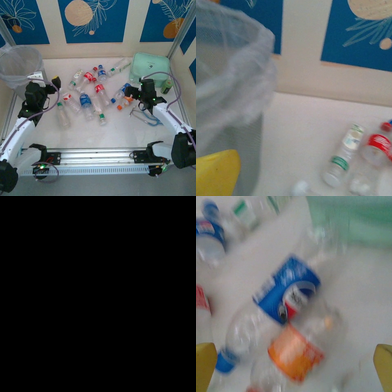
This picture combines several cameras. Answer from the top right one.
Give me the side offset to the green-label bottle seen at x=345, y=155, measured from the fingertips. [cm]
The sideways correction needed to align the end effector with the green-label bottle seen at x=345, y=155 is 5.9 cm right.
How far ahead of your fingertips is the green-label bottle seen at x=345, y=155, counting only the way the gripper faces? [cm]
The along-axis distance from the fingertips to the green-label bottle seen at x=345, y=155 works out to 19.2 cm.
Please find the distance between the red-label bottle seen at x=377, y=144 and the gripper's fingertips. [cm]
Distance from the fingertips to the red-label bottle seen at x=377, y=144: 32.2 cm.
